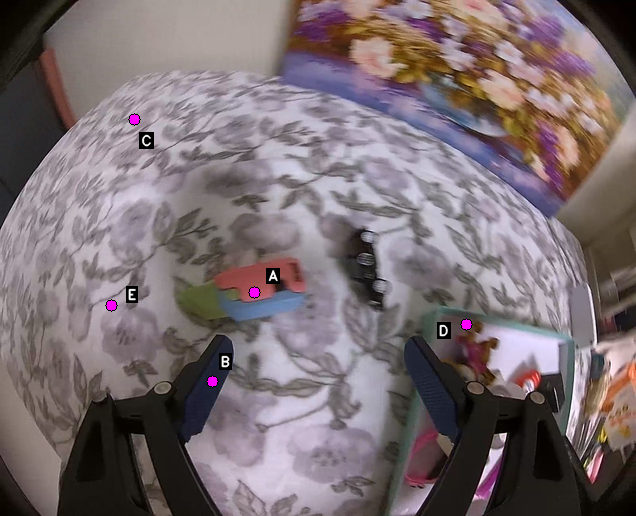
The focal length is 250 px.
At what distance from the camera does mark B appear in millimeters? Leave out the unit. 86
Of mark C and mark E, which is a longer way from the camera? mark C
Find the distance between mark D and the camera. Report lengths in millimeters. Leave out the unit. 210
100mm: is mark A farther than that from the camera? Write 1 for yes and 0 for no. 1
